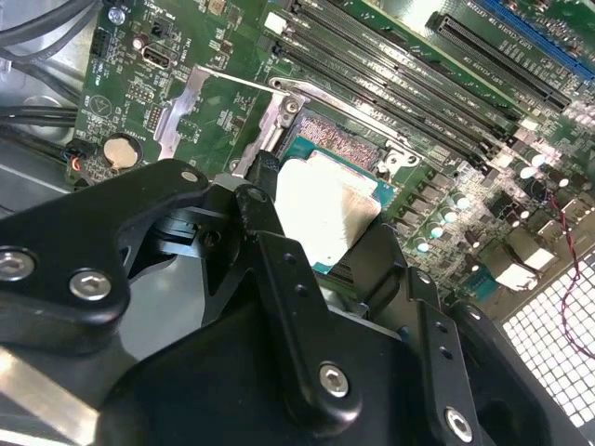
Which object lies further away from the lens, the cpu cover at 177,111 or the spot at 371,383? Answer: That would be the cpu cover at 177,111.
